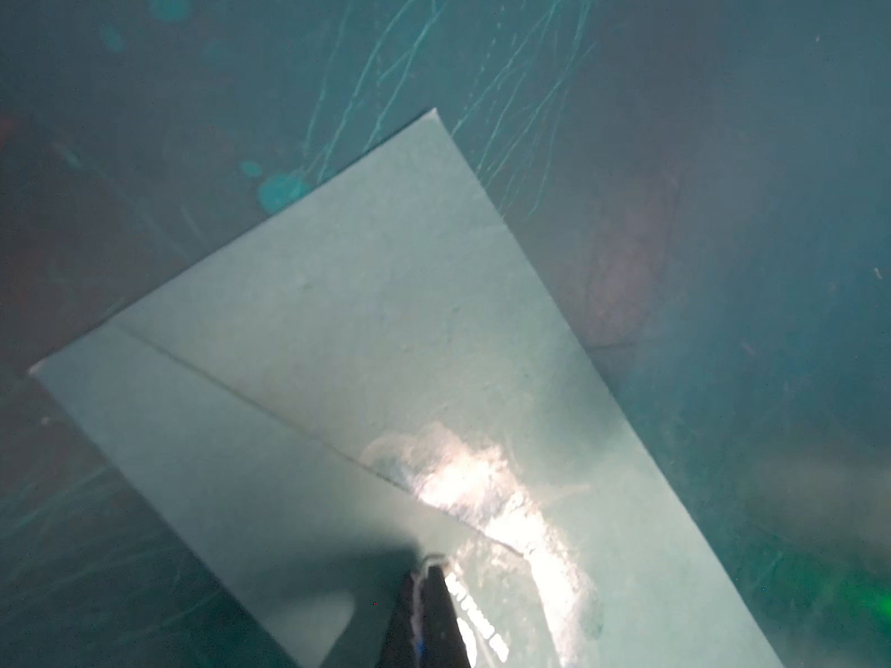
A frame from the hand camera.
Q: Please give the three-axis offset from the jaws to the dark green envelope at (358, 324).
A: left by 0.7 in; up by 2.1 in; forward by 1.0 in
